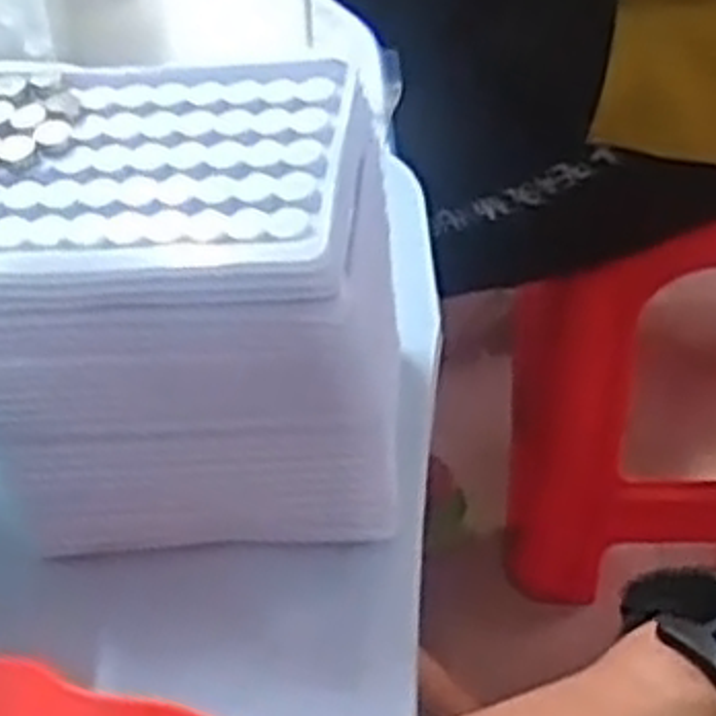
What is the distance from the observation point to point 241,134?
39.3 centimetres

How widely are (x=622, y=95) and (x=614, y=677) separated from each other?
0.568m

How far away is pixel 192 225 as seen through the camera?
0.366 meters

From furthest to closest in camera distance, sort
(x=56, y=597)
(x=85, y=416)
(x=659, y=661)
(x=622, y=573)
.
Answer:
(x=622, y=573) → (x=56, y=597) → (x=85, y=416) → (x=659, y=661)

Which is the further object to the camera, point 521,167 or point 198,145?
point 521,167

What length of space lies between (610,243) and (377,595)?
486mm

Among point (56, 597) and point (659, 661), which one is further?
point (56, 597)

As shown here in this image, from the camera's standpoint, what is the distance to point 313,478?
0.427 meters

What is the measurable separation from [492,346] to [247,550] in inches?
38.89

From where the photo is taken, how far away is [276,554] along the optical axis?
0.448 m

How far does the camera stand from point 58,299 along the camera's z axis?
369 millimetres

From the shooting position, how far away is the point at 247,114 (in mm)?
398

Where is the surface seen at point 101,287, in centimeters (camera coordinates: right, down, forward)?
(-7.1, -1.9, 36.2)

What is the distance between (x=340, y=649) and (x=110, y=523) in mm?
90

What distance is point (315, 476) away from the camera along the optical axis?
426 millimetres

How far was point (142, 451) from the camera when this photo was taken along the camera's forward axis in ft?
1.378

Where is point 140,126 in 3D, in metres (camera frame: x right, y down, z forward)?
(-0.066, -0.070, 0.401)

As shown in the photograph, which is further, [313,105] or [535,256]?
[535,256]

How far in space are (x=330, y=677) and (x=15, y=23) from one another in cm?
31.9

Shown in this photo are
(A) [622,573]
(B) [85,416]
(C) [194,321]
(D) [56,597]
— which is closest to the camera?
(C) [194,321]

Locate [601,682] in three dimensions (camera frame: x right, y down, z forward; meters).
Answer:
(0.049, 0.065, 0.257)

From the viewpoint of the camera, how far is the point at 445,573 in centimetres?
122.5

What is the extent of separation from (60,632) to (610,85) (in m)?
0.479
